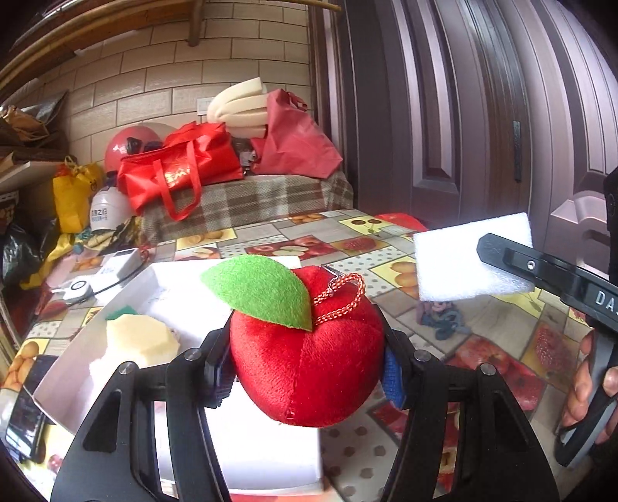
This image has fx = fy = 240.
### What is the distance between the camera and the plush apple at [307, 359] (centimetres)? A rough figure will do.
roughly 8 centimetres

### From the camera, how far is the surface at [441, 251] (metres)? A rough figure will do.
roughly 0.14 metres

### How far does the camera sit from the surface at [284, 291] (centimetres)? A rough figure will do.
roughly 9 centimetres

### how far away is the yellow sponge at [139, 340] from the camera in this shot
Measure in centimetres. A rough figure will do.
roughly 14 centimetres

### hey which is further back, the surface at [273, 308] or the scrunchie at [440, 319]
the scrunchie at [440, 319]

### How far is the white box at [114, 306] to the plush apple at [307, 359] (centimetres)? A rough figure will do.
roughly 29 centimetres

